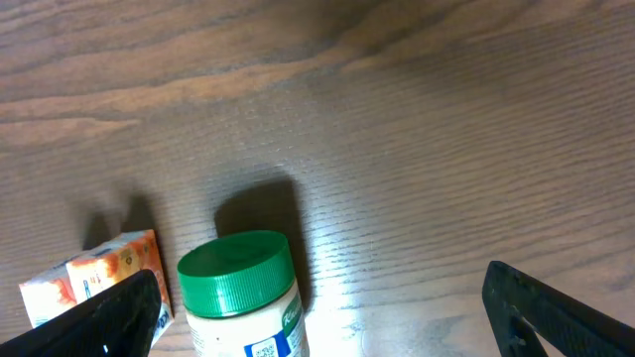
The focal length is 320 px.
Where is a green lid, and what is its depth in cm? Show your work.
Pixel: (236, 274)
Edge pixels: (181, 286), (290, 262)
Span in pixels = sqrt((290 - 181)^2 + (286 - 262)^2) = 112 px
True span ≈ 5.9 cm
Distance = focal length * true span / span in pixels = 320 * 5.9 / 112 = 16.9 cm
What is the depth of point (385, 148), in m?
0.207
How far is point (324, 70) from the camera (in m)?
0.201
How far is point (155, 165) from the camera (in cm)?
22.0
